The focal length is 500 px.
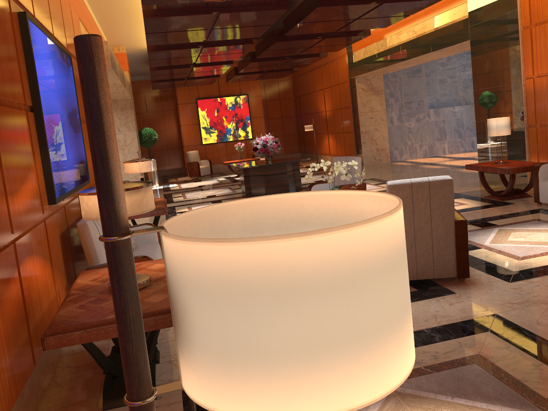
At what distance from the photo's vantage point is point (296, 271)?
49 cm

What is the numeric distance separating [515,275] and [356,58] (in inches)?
455

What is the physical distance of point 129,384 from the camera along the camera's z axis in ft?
1.93

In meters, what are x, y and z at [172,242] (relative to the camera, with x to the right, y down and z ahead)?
(-0.11, 0.04, 0.55)

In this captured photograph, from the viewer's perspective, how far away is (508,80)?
857 centimetres

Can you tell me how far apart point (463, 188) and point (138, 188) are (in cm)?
766

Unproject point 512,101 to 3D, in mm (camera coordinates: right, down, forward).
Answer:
(4088, -1786, 8564)

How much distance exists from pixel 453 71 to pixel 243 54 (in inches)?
281

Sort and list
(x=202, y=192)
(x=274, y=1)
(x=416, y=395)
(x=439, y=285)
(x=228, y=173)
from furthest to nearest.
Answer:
1. (x=228, y=173)
2. (x=202, y=192)
3. (x=274, y=1)
4. (x=439, y=285)
5. (x=416, y=395)

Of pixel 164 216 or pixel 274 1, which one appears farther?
pixel 164 216

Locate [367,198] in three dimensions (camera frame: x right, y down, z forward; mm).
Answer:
(133, -10, 715)

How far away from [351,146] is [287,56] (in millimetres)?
4074

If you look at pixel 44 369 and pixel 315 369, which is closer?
pixel 315 369

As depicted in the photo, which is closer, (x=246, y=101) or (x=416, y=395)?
(x=416, y=395)

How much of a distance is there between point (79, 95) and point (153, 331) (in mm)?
4146

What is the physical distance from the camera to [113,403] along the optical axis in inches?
119

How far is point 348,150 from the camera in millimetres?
16501

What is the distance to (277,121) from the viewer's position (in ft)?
71.5

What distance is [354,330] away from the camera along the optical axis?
20.3 inches

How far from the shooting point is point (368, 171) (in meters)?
14.1

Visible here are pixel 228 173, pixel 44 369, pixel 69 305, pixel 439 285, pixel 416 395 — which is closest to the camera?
pixel 416 395

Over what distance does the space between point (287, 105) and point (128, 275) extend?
21694 millimetres

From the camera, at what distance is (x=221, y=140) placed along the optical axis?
19125 mm
